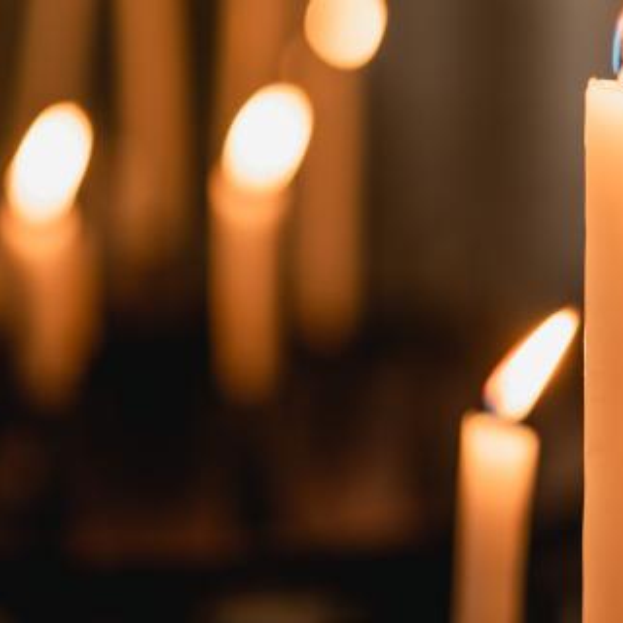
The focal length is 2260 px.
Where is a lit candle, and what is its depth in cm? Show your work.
Position in the image: (254, 236)
Endpoints: (234, 400), (273, 84)
Span in pixels = √((273 − 234)² + (400 − 84)²) = 318 px
Physical span ≈ 6.9 cm
Distance = focal length × physical span ÷ span in pixels = 2260 × 6.9 ÷ 318 = 49.0 cm
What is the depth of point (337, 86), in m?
0.605
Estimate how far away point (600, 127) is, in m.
0.266
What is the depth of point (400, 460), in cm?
47.7
